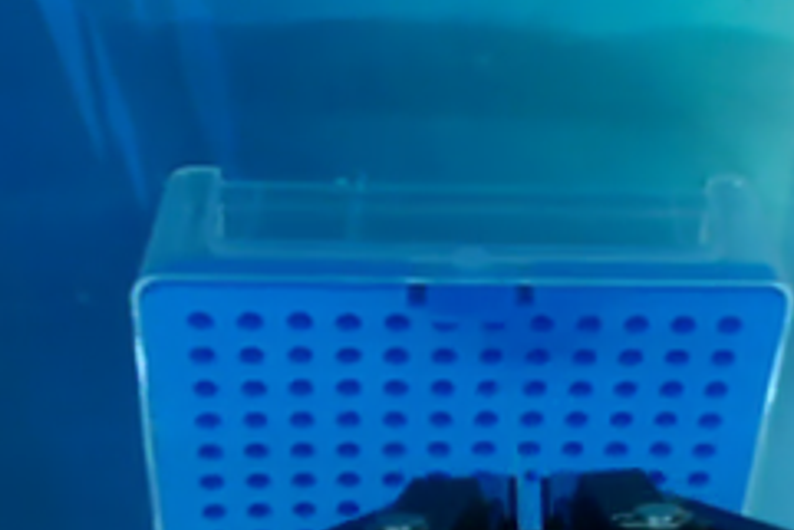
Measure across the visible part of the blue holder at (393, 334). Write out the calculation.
Actual size ≈ 12.4 cm
Edges: (141, 379), (785, 299)
Size in pixels = sqrt((785 - 141)^2 + (379 - 299)^2) = 649 px
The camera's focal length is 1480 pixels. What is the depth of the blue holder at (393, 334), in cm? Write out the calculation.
Depth = focal length * actual size / size in pixels = 1480 * 12.4 / 649 = 28.3 cm
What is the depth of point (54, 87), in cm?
28.4
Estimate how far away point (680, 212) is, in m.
0.312
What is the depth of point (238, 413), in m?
0.290
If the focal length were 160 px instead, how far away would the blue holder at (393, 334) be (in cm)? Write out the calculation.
Depth = focal length * actual size / size in pixels = 160 * 12.4 / 649 = 3.1 cm
